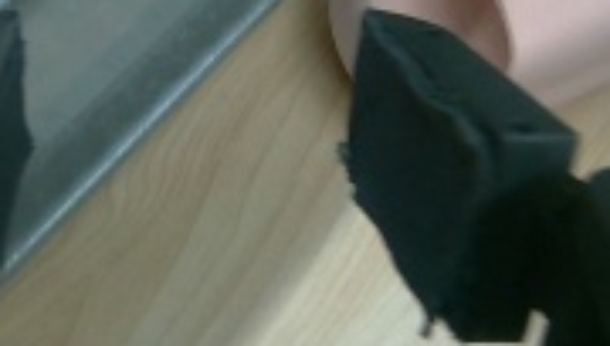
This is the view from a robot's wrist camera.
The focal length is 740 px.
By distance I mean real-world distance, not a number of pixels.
* **distance between the spot at pixel column 333, row 79 and the spot at pixel column 571, row 340:** 269mm
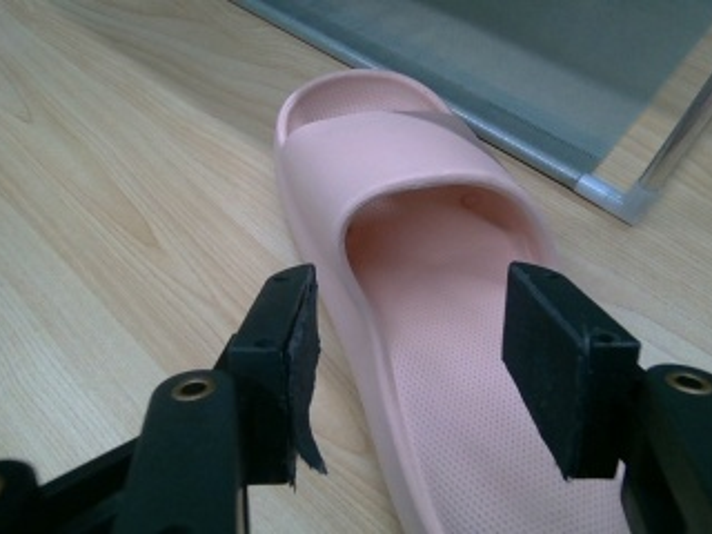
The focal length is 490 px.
* **distance between the spot at pixel column 633, row 437 and the spot at pixel column 96, row 290:** 254mm
